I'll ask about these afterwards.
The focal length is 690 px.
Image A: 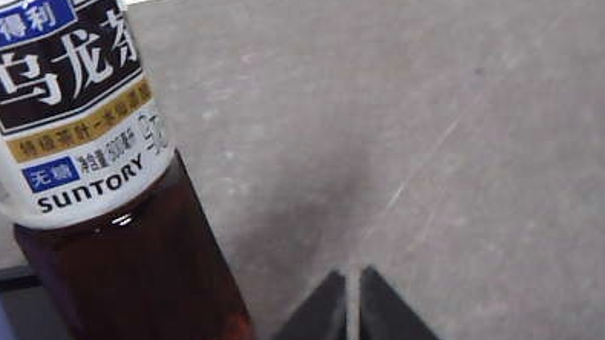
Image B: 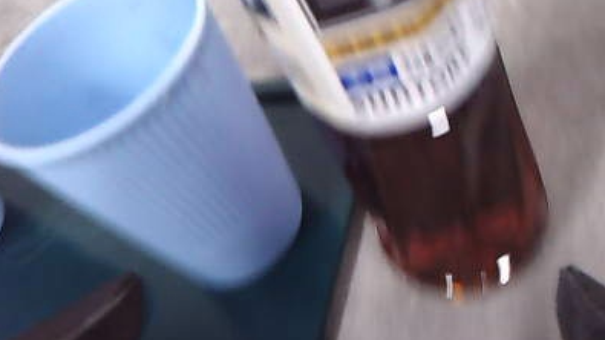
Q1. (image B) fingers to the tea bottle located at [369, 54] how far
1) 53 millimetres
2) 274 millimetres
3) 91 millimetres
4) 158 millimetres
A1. 1

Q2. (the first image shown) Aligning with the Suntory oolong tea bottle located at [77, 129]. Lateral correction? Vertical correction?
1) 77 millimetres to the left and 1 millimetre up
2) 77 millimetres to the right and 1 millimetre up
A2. 1

